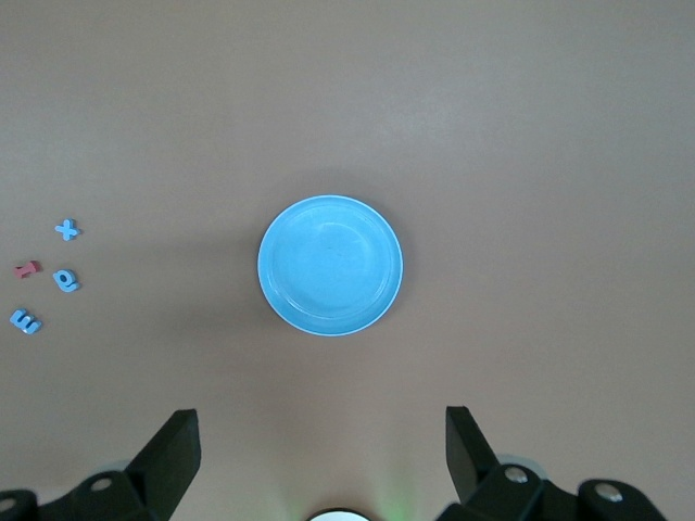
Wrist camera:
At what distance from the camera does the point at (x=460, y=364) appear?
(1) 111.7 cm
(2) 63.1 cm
2
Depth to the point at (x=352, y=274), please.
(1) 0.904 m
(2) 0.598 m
2
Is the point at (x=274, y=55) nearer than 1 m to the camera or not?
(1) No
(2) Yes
2
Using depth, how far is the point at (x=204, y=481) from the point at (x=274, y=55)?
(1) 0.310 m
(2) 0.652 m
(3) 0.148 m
2
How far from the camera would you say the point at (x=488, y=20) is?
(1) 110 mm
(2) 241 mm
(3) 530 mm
3
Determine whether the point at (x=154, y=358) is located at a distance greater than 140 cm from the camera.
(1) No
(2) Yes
1
